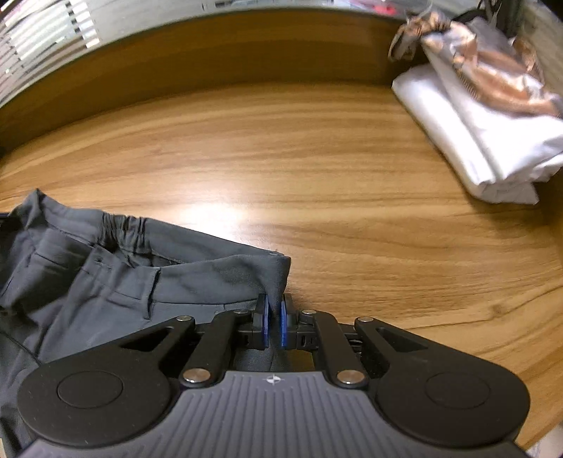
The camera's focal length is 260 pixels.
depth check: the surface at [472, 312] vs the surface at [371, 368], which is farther The surface at [472, 312]
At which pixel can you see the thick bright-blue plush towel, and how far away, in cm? I can't see the thick bright-blue plush towel here.
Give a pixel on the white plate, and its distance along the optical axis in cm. I can't tell, because I don't see any white plate.
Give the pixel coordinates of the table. [317, 159]
